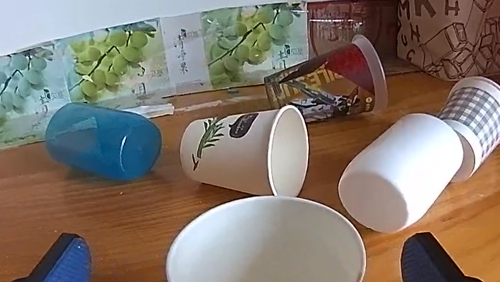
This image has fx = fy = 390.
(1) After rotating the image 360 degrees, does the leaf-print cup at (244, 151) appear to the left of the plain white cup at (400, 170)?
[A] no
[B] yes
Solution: B
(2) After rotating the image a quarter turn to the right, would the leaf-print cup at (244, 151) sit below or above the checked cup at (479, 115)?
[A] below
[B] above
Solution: B
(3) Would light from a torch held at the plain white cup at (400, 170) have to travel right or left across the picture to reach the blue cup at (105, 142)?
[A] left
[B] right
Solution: A
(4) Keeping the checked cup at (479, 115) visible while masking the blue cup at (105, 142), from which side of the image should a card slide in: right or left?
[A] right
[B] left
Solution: B
